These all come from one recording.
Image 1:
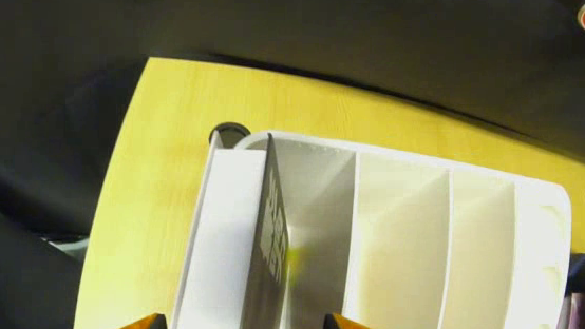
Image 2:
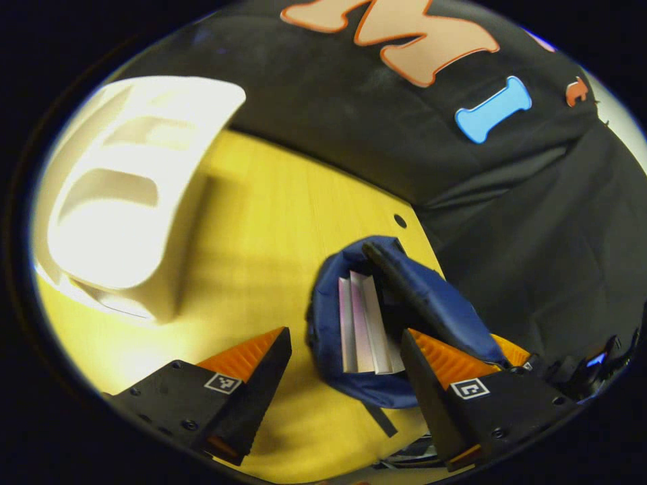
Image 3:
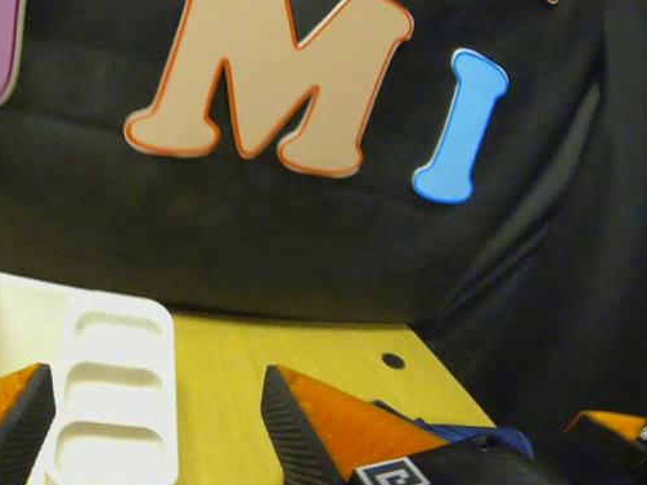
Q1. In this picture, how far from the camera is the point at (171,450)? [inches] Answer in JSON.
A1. {"result_in": 10.4}

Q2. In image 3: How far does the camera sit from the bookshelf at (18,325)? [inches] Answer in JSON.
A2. {"result_in": 12.8}

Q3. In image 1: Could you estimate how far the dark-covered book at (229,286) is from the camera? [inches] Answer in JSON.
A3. {"result_in": 4.9}

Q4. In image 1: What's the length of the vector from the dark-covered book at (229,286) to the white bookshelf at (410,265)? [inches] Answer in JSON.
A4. {"result_in": 8.1}

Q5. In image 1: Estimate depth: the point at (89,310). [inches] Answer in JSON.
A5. {"result_in": 10.9}

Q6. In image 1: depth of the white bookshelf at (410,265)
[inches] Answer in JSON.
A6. {"result_in": 10.9}

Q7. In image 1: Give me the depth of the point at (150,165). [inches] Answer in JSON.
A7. {"result_in": 14.6}

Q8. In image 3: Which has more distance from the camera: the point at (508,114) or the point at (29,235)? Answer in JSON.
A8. {"result": "point at (508,114)"}

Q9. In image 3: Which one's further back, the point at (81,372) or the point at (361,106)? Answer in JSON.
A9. {"result": "point at (361,106)"}

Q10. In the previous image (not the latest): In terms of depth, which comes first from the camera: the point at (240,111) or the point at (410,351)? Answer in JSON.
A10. {"result": "point at (410,351)"}

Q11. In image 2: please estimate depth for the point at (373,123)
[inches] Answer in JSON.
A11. {"result_in": 15.3}

